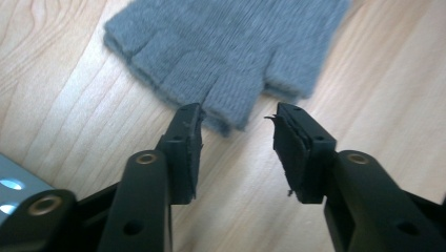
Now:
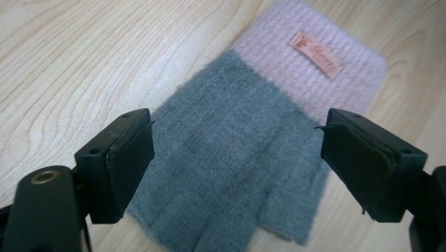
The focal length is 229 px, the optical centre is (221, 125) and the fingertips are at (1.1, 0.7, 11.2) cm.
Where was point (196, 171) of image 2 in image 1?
[203, 30]
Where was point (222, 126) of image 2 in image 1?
out of view
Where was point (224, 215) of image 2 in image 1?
[233, 71]
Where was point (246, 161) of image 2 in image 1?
[252, 17]
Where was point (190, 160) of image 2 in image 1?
[197, 20]
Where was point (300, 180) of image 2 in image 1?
[304, 40]
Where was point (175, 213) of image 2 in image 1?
[185, 69]
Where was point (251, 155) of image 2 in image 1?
[257, 11]
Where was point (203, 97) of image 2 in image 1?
out of view
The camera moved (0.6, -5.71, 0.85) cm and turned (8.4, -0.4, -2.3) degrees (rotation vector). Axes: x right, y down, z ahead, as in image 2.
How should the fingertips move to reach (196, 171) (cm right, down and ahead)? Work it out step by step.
In image 1: (203, 30)
Lens distortion: small
With the camera's turn undone = (203, 30) rotated by (-8.4, 0.4, 2.3) degrees = (208, 67)
Shift in y = 67 − 171 = -104 px
Pixels from centre = 67 − 125 = -58 px
Depth = (focal length × move down − pixels from centre × move ahead) ÷ shift = (229 × (-5.71) − (-58) × 0.85) ÷ (-104) = (-1307.59 − (-49.3)) ÷ (-104) = -1258.29 ÷ (-104) = 12.1 cm
Right of the camera = (x − centre x) × depth ÷ focal length = (196 − 221) × 12.1 ÷ 229 = -1.3 cm
Down from the camera = (y − centre y) × depth ÷ focal length = (171 − 125) × 12.1 ÷ 229 = 2.4 cm
Offset = (right, down, depth) − fingertips = (-1.3, 2.4, 12.1) − (1.1, 0.7, 11.2) = (-2.4, 1.7, 0.9) cm
If I closed now, would that point be between the fingertips? no
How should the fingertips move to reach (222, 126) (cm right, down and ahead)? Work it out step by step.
In image 1: out of view, so can't triangulate
Depth ≈ 13.5 cm
Right of the camera = (x − centre x) × depth ÷ focal length = (222 − 221) × 13.5 ÷ 229 = 0.1 cm
Down from the camera = (y − centre y) × depth ÷ focal length = (126 − 125) × 13.5 ÷ 229 = 0.1 cm
Offset = (right, down, depth) − fingertips = (0.1, 0.1, 13.5) − (1.1, 0.7, 11.2) = (-1.0, -0.6, 2.3) cm
If I closed now, would that point be between the fingertips? no
